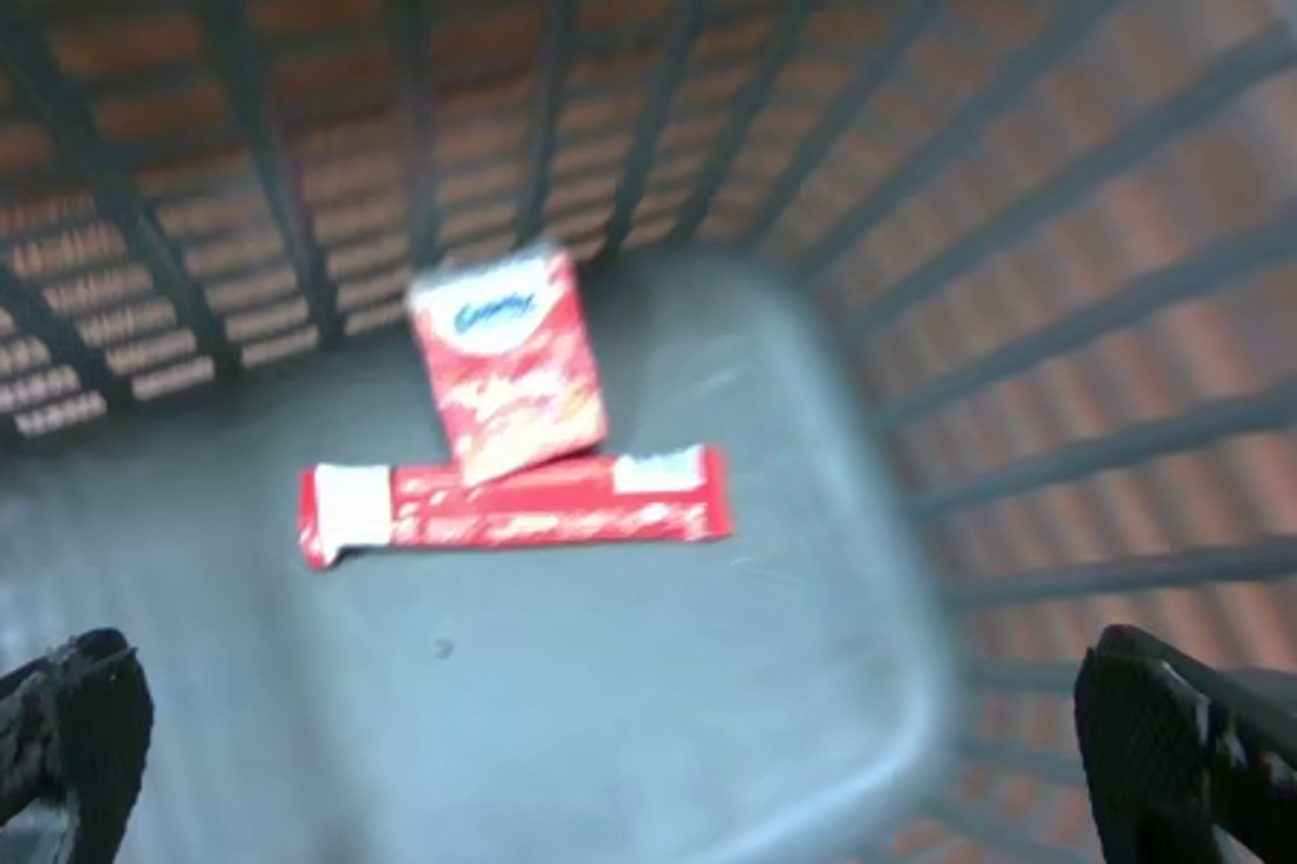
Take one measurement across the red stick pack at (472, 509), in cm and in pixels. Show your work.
Actual size ≈ 15.4 cm
Endpoints: (297, 518), (724, 498)
Size in pixels = sqrt((724 - 297)^2 + (518 - 498)^2) = 427 px
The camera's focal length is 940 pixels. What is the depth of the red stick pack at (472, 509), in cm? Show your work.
Distance from the camera = focal length * actual size / size in pixels = 940 * 15.4 / 427 = 33.9 cm
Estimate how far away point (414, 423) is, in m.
0.348
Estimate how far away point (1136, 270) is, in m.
0.231
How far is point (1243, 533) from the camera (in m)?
0.224
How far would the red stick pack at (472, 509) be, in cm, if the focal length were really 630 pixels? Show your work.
Distance from the camera = focal length * actual size / size in pixels = 630 * 15.4 / 427 = 22.7 cm
